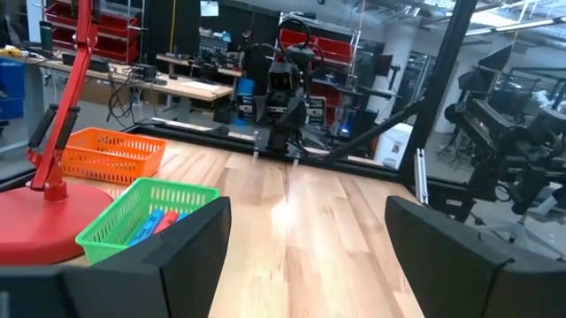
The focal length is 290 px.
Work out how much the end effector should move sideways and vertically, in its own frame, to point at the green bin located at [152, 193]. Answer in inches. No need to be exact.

left: 8 in, down: 5 in

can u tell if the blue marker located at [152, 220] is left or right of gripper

left

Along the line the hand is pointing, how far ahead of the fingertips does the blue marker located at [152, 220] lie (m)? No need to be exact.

0.23 m

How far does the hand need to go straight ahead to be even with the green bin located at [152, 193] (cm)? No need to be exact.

27 cm

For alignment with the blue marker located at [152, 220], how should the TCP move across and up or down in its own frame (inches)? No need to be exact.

left: 7 in, down: 6 in

